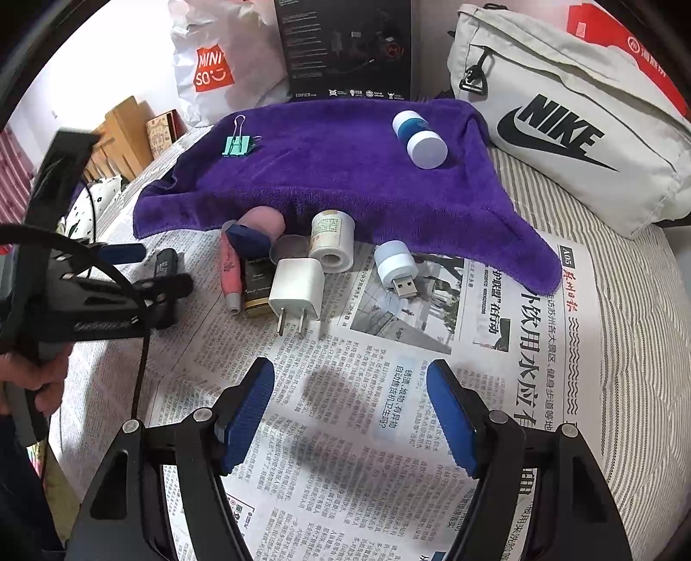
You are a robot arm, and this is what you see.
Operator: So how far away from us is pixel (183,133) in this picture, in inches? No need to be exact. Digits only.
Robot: 24
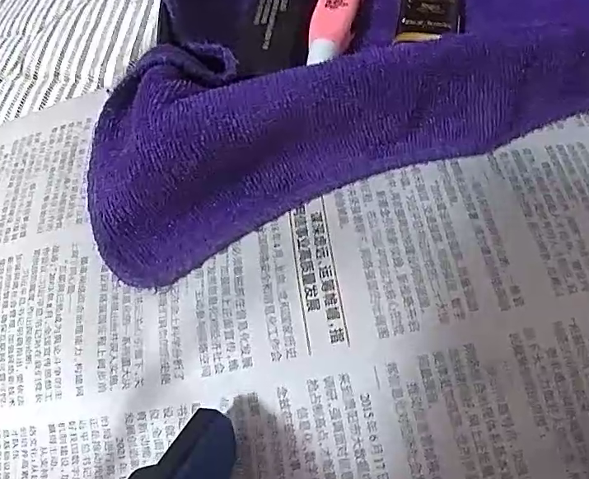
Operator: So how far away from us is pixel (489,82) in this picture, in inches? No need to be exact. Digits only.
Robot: 5
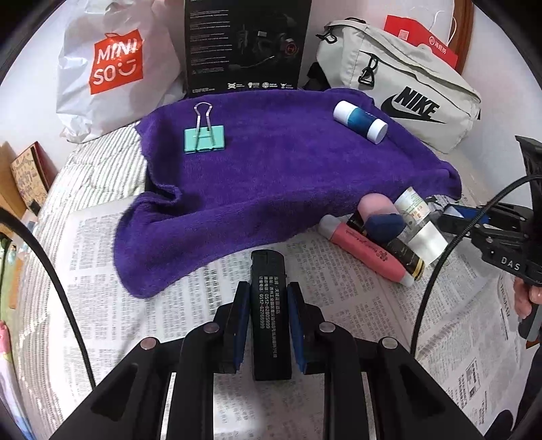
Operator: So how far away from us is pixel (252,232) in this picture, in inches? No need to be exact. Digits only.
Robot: 5
